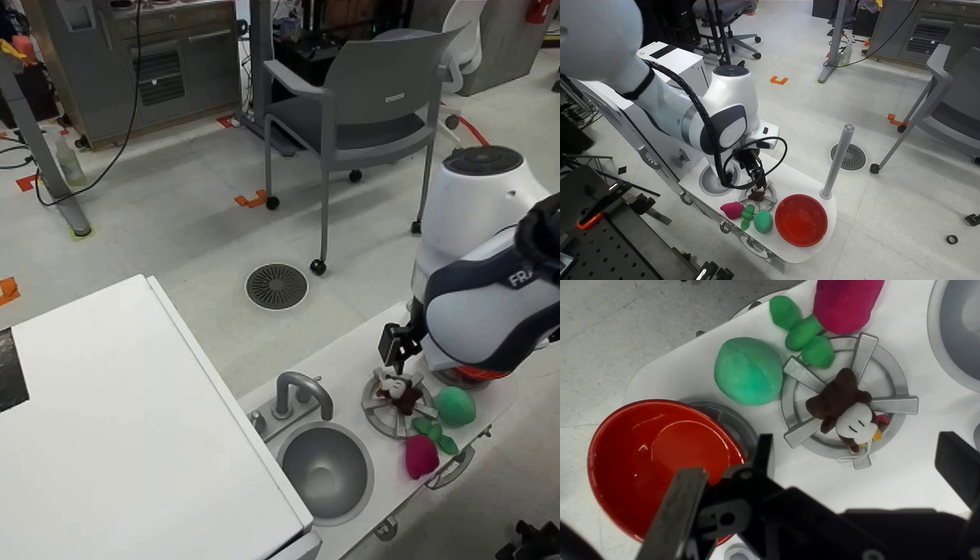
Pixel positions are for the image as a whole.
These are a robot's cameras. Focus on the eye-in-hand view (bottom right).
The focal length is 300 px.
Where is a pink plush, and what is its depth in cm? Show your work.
Location: (847, 298)
Edge pixels: (814, 300), (876, 300)
Apparent size = 876 - 814 = 62 px
Physical size ~ 5.7 cm
Distance from the camera = focal length * physical size / apparent size = 300 * 5.7 / 62 = 27.6 cm
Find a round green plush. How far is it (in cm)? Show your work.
Location: (749, 372)
Edge pixels: (714, 367), (782, 375)
Apparent size = sqrt((782 - 714)**2 + (375 - 367)**2) = 68 px
Physical size ~ 6.6 cm
Distance from the camera = focal length * physical size / apparent size = 300 * 6.6 / 68 = 29.1 cm
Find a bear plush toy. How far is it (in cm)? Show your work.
Location: (837, 400)
Edge pixels: (825, 386), (868, 443)
Apparent size = sqrt((868 - 825)**2 + (443 - 386)**2) = 71 px
Physical size ~ 6.8 cm
Distance from the camera = focal length * physical size / apparent size = 300 * 6.8 / 71 = 28.7 cm
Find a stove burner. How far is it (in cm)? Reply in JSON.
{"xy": [896, 406], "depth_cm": 30.2}
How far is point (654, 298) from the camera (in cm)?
78.4
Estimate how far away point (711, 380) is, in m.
0.34
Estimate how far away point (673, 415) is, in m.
0.32
